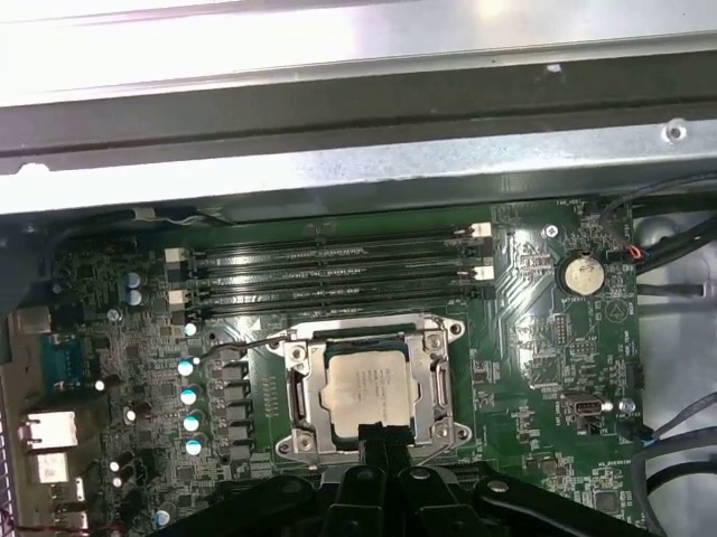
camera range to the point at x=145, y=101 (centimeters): 8
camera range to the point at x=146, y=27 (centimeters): 25
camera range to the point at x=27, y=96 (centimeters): 24
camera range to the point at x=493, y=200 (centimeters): 23
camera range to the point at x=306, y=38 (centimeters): 25
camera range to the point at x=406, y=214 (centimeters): 23
